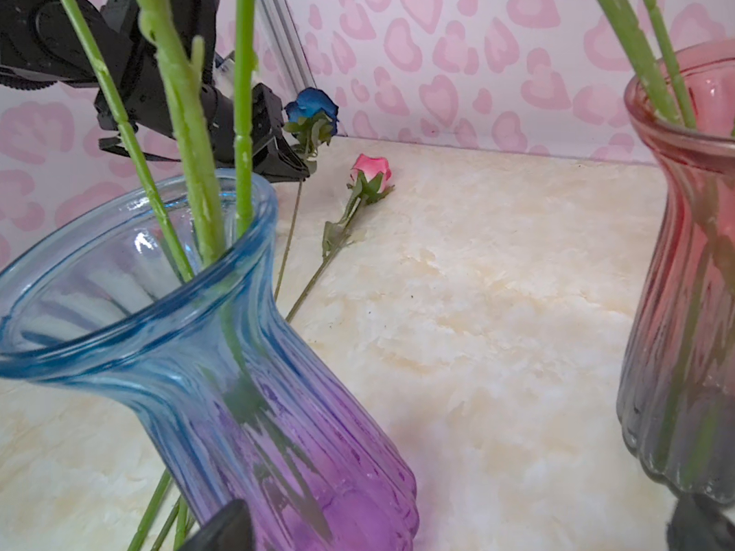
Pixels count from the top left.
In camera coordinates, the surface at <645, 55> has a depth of 15.2 centimeters.
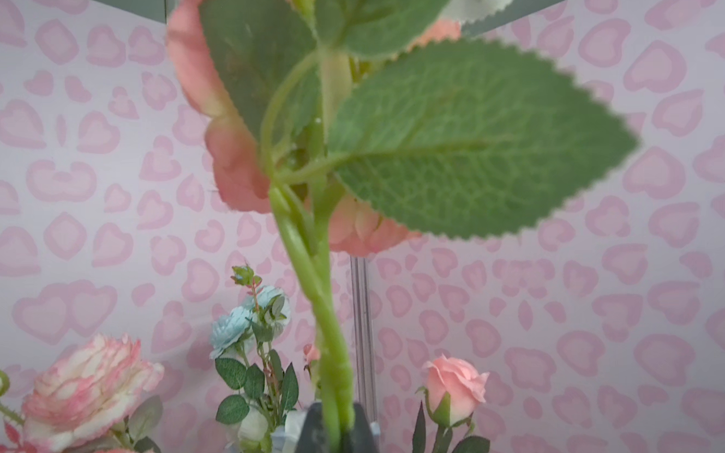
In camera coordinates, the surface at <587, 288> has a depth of 64.9 centimeters.
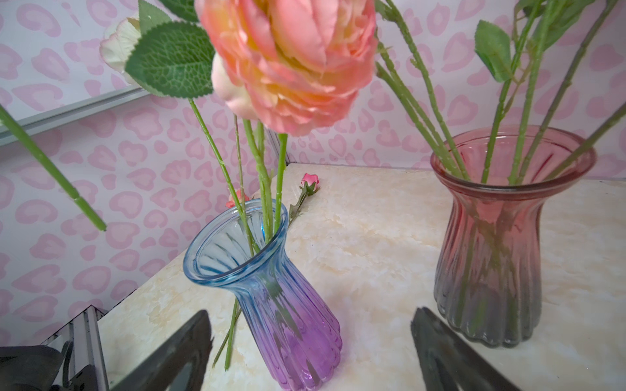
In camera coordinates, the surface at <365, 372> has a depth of 27.5 centimeters.
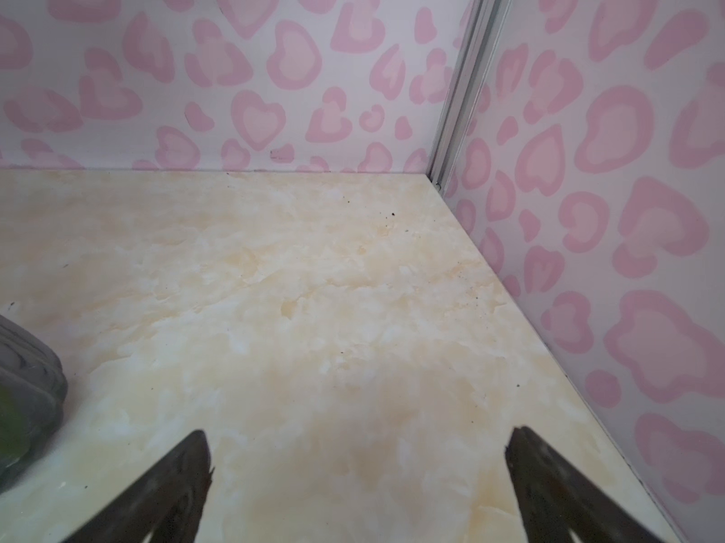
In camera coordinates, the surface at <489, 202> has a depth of 43.8 centimeters.
